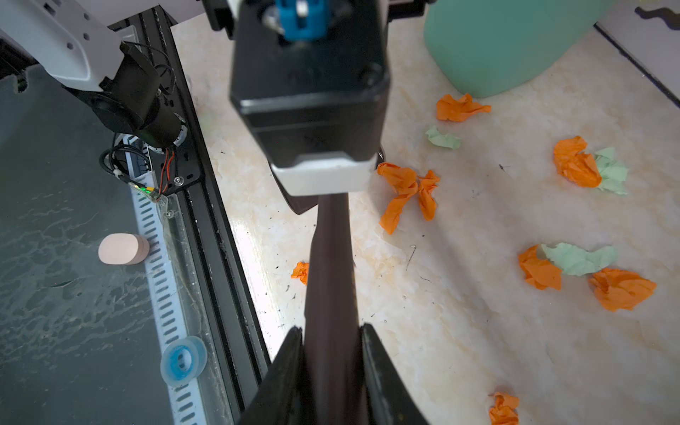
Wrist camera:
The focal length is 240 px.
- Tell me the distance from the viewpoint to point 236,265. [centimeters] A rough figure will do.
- About 35 cm.
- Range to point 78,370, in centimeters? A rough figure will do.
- 32 cm.
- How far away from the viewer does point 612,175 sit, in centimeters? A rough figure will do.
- It's roughly 34 cm from the lens.
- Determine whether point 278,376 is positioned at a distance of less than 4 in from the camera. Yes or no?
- yes
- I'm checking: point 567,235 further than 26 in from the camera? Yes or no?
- no
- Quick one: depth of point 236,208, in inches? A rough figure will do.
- It's roughly 15 in from the lens.
